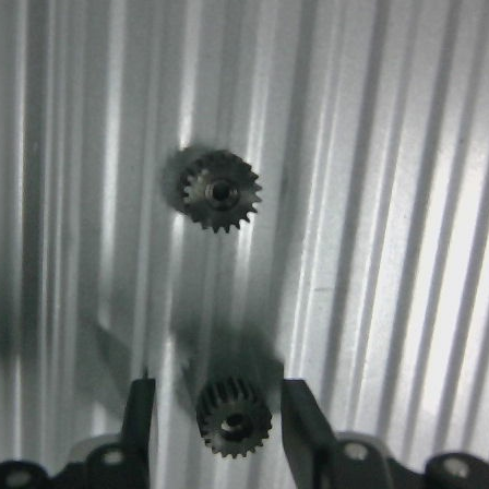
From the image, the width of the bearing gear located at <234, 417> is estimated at 2 centimeters.
